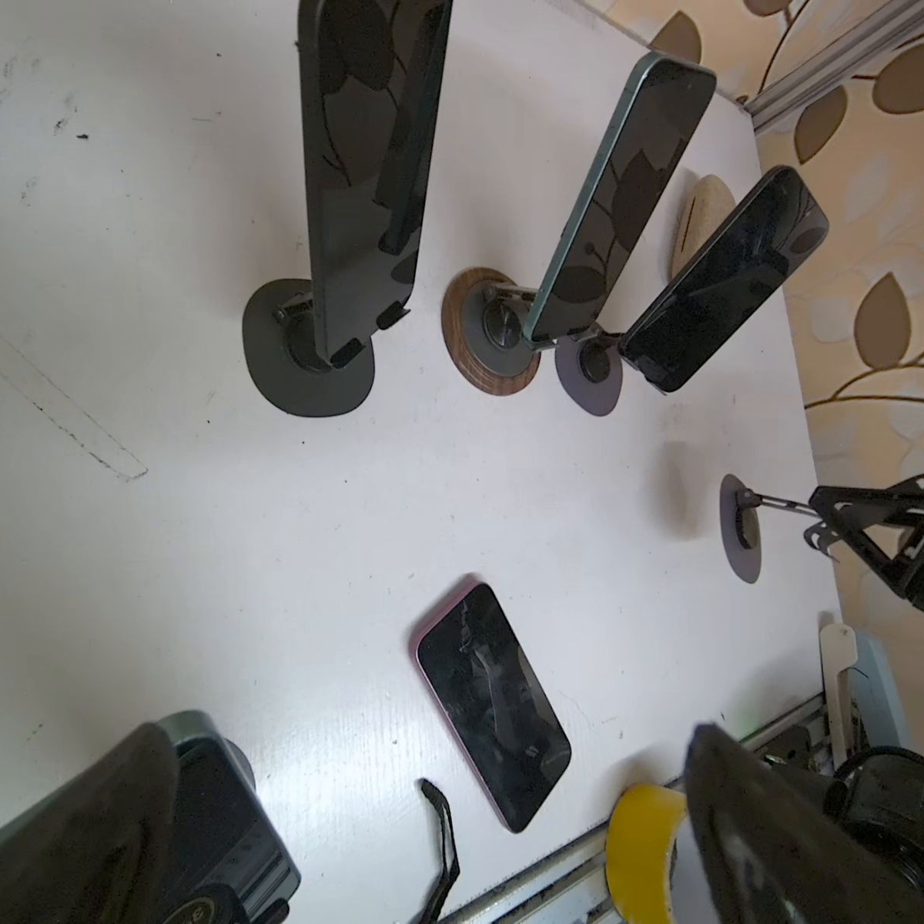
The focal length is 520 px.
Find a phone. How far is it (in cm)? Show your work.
Position in the image: (467, 649)
Edge pixels: (443, 605), (545, 799)
Size in pixels = √((545 - 443)² + (799 - 605)²) = 219 px
Real size ≈ 14.6 cm
Depth = focal length × real size / size in pixels = 520 × 14.6 / 219 = 34.7 cm
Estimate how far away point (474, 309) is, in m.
0.374
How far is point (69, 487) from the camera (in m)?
0.241
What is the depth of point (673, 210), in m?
0.554
